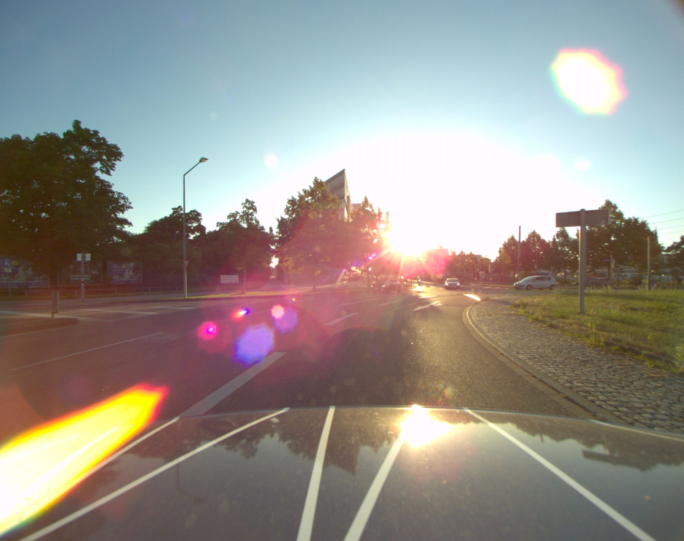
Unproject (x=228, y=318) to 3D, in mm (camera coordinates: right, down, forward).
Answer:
(-4755, 1981, 10618)

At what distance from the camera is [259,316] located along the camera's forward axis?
11.1 m

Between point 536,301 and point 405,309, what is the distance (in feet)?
22.0

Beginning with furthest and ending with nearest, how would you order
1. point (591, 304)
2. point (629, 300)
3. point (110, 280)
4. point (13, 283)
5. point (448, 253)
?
point (448, 253)
point (110, 280)
point (13, 283)
point (629, 300)
point (591, 304)

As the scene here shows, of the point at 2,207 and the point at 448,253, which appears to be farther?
the point at 448,253

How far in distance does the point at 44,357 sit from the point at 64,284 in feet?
87.0

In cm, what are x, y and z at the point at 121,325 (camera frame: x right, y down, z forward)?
(-811, 201, 917)

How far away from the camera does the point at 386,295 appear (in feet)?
74.8

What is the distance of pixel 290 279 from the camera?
180 ft

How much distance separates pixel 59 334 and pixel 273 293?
18.3 metres

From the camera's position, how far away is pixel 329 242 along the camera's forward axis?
92.9ft

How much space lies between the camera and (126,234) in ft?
109

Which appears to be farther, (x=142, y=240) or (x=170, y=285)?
(x=142, y=240)

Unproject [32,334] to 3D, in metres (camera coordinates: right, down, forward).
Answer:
(-9.53, 1.96, 7.55)

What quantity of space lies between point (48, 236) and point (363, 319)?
29.6 metres

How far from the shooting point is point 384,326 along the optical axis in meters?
8.35

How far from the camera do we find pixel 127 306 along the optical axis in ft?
51.1

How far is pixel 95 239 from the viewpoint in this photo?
22.1 m

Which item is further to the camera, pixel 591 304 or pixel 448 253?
pixel 448 253

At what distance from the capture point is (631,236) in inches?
1740

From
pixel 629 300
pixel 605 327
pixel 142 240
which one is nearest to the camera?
pixel 605 327

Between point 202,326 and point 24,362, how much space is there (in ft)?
13.3

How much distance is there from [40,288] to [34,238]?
169 inches
